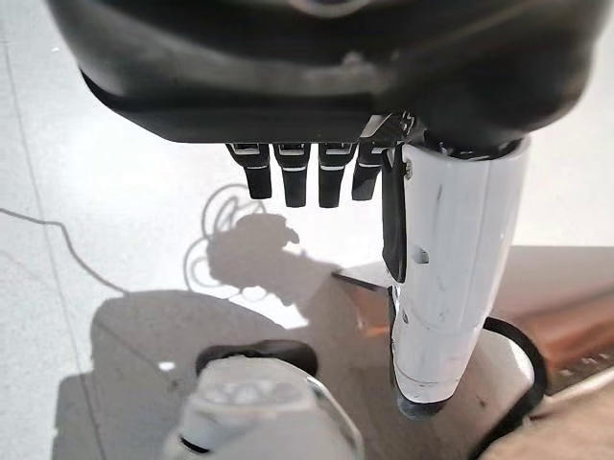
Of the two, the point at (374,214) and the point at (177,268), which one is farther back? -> the point at (374,214)
